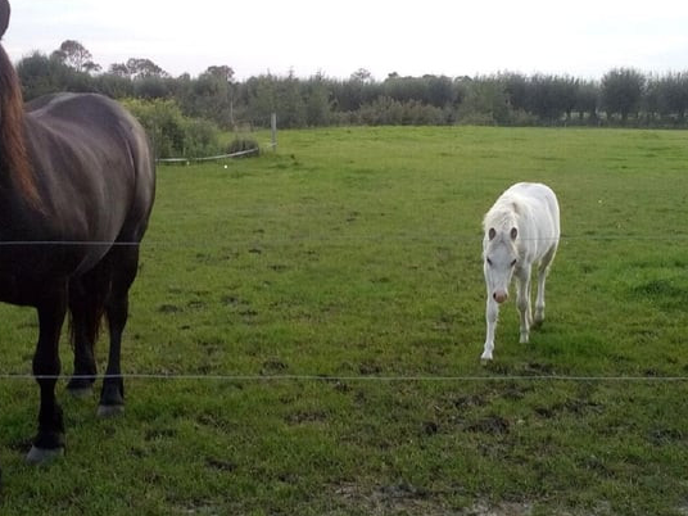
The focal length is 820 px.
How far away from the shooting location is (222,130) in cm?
3211

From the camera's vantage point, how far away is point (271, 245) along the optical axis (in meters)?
10.5

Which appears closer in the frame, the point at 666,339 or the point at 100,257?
the point at 100,257

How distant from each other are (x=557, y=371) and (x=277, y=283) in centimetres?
355

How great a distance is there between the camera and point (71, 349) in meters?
6.39

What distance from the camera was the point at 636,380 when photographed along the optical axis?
5687mm

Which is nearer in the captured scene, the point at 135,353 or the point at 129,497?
the point at 129,497

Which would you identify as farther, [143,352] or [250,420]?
[143,352]

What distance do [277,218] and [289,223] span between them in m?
0.53

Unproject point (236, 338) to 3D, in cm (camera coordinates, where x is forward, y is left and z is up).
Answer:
(665, 87, -65)

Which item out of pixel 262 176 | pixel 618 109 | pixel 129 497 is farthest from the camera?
pixel 618 109

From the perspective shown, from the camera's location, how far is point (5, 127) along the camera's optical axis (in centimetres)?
370

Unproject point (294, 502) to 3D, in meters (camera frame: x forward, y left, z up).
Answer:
(3.95, 0.24, -1.18)

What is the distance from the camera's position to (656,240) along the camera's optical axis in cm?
1135

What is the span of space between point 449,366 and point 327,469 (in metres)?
1.92

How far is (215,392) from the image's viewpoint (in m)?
5.43

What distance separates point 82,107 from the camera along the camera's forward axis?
567 centimetres

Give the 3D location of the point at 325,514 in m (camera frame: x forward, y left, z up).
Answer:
(3.85, 0.09, -1.21)

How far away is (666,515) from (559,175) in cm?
1705

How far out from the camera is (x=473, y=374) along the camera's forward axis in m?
5.84

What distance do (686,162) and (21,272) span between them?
22552 mm

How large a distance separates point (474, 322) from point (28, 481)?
13.6 feet

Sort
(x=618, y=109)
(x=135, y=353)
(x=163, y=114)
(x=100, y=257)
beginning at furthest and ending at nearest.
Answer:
(x=618, y=109)
(x=163, y=114)
(x=135, y=353)
(x=100, y=257)
